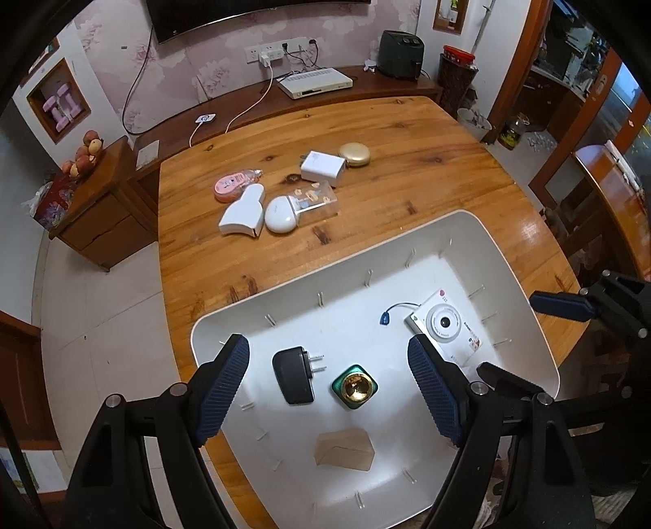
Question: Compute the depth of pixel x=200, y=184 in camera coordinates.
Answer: roughly 36.3 cm

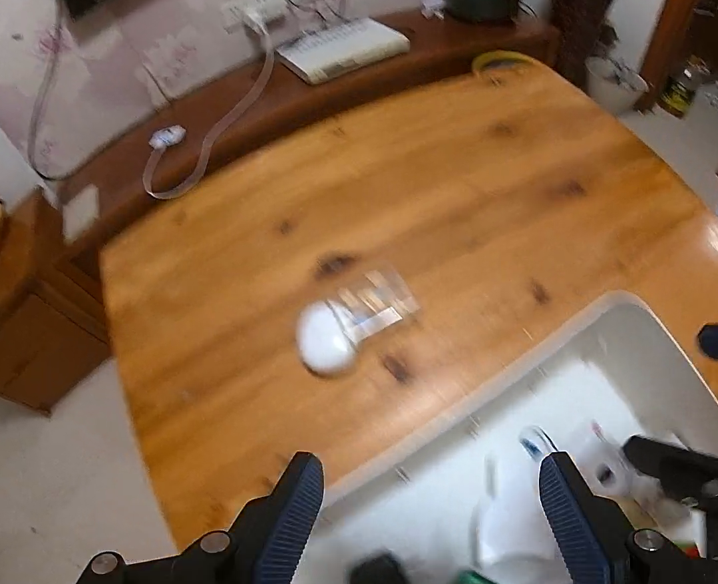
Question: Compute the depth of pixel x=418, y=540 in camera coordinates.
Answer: roughly 24.0 cm

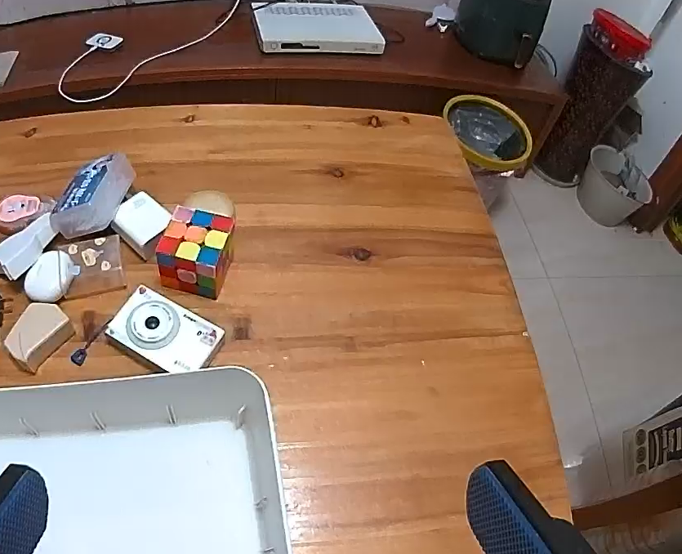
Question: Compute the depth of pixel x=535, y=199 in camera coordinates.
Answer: roughly 159.9 cm

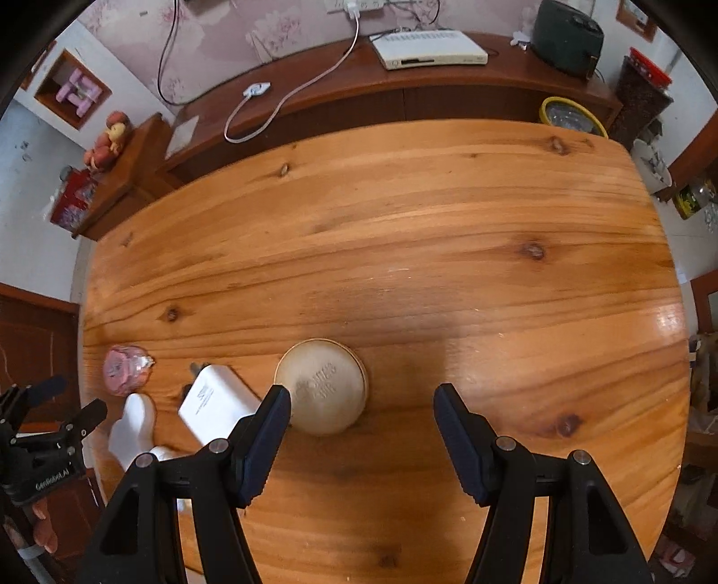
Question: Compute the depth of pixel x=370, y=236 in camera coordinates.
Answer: roughly 16.7 cm

